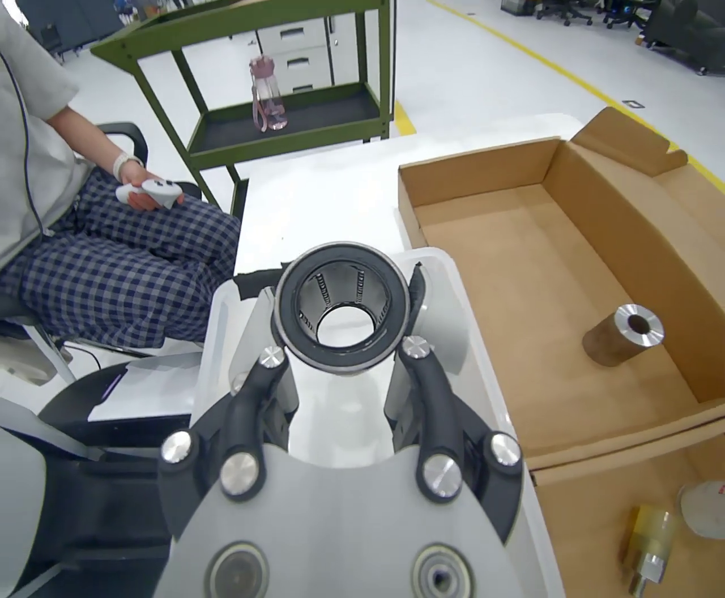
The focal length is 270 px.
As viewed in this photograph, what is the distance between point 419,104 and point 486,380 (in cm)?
217.9

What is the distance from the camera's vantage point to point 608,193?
26.8 centimetres

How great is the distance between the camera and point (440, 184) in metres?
0.35

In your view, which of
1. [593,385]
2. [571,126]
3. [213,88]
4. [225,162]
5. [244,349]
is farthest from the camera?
[213,88]

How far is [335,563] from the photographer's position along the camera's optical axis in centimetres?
4.5

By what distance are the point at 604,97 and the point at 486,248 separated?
8.033 feet

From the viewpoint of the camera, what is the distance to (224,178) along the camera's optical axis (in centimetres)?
161.8

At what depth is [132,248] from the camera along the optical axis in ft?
1.84

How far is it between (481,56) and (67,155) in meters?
3.00

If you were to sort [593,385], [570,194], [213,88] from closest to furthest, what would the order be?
1. [593,385]
2. [570,194]
3. [213,88]

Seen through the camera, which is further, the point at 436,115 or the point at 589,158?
the point at 436,115

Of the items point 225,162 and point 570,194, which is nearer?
point 570,194

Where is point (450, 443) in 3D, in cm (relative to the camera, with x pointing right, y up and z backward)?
(2.4, -3.7, -6.3)

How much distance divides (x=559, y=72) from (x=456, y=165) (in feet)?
8.83

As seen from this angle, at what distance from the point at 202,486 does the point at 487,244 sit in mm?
346

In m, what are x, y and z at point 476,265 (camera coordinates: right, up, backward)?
(0.147, 0.027, -0.311)

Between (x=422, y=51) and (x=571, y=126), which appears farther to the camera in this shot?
(x=422, y=51)

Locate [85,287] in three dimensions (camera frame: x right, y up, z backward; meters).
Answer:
(-0.458, 0.001, -0.452)

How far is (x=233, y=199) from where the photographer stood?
1.19 metres

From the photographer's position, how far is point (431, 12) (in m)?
3.20

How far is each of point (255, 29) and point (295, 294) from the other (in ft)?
2.70

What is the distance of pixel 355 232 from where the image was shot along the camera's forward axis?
37.4cm

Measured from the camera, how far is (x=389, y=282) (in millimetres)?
108
